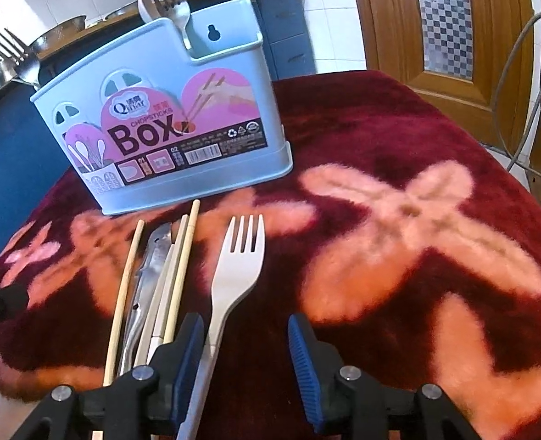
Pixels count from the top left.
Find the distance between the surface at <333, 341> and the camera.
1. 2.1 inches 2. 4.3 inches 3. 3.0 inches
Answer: 2
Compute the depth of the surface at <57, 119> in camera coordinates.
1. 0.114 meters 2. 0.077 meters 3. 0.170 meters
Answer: 3
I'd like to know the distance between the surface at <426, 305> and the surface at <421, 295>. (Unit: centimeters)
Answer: 0.6 centimeters.
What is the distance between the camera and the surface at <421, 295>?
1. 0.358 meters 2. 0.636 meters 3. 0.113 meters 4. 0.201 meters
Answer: 3
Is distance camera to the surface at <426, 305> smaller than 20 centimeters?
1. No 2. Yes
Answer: 2
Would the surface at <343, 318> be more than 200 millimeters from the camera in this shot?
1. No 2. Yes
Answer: 1
